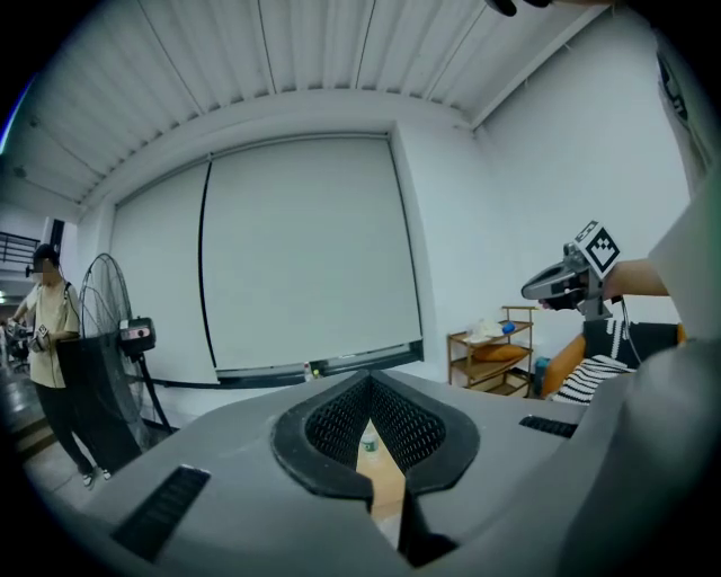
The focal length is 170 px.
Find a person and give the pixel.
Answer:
(51, 337)

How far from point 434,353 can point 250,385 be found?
1.561m

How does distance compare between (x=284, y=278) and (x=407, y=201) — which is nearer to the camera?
(x=284, y=278)

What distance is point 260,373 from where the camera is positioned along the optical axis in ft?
4.197

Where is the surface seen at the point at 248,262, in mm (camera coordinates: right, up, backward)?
(-873, 193, -1129)

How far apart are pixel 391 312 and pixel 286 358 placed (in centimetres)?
87.9

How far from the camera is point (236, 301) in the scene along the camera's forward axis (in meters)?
1.105

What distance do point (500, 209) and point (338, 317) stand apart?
73.05 inches

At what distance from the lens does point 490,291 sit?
128.6 cm

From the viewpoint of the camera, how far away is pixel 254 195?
1.139m

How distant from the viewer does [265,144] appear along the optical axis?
3.744 feet

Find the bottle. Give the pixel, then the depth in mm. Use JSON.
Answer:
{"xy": [366, 443], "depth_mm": 485}

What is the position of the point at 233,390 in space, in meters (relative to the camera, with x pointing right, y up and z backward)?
(-1.133, -0.890, -1.129)

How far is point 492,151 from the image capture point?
4.130 ft

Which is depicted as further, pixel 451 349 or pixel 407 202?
pixel 407 202

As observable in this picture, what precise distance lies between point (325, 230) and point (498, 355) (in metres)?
1.588

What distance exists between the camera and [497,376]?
121.9cm

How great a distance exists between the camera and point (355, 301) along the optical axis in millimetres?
1271
